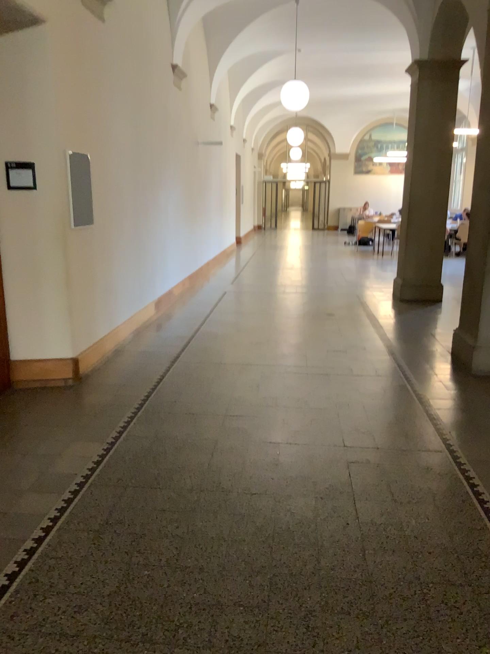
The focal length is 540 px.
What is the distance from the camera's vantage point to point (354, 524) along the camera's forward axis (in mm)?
2602

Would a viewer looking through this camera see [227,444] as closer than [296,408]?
Yes

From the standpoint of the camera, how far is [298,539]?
248cm

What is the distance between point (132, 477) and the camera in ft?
9.89

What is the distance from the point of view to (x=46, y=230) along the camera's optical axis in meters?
4.16

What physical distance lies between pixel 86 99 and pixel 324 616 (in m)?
4.27

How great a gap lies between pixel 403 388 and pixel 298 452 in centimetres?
148

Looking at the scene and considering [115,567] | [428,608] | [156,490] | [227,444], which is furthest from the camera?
[227,444]

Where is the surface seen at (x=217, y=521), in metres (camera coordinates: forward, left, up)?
(2.62, 0.13, -0.97)

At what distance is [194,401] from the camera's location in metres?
4.15

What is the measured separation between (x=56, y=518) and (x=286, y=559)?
1109mm

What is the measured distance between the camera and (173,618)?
2.01m

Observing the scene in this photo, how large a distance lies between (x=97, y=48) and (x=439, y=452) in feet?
13.8

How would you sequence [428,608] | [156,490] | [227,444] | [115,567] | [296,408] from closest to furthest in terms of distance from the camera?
[428,608] → [115,567] → [156,490] → [227,444] → [296,408]

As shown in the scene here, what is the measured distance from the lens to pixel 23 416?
3.82 meters

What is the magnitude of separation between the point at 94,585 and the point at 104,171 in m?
3.74

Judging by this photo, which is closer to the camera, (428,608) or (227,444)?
(428,608)

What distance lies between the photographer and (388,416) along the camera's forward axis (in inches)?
153

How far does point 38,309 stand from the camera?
170 inches

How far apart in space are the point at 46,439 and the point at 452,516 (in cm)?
243

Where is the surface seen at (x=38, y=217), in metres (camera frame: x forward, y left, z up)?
(4.15, 1.57, 0.78)

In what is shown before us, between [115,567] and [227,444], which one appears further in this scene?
[227,444]

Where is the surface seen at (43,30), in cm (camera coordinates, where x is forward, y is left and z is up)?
(387, 143, 206)
